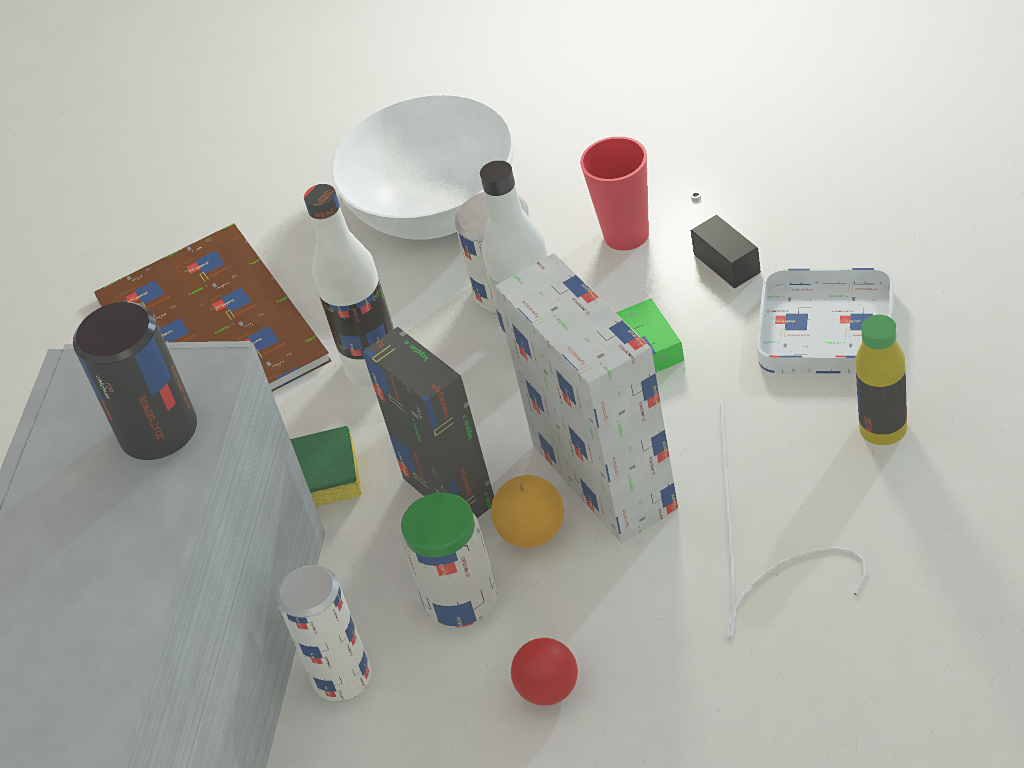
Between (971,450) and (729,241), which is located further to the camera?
(729,241)

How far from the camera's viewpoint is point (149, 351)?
4.951 ft

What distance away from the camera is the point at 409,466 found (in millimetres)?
1830

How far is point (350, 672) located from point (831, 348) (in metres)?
0.565

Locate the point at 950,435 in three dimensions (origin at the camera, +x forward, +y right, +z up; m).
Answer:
(1.794, 0.400, -0.047)

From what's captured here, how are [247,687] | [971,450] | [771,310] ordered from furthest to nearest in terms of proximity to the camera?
[771,310] > [971,450] > [247,687]

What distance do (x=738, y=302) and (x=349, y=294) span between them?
15.32 inches

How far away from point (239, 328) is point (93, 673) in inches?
25.33

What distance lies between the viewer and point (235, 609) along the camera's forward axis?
160.6 cm

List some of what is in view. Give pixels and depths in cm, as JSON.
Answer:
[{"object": "bottle", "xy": [881, 382], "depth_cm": 173.7}]

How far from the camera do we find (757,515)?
176.9cm

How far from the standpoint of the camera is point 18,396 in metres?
2.036

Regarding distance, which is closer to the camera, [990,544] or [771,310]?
[990,544]

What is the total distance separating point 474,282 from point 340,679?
47.6 cm

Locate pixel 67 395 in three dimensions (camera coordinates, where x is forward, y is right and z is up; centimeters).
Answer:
(165.1, -37.3, -1.0)

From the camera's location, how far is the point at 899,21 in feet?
7.244

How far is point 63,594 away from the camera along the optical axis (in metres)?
1.503

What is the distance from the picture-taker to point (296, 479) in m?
1.760
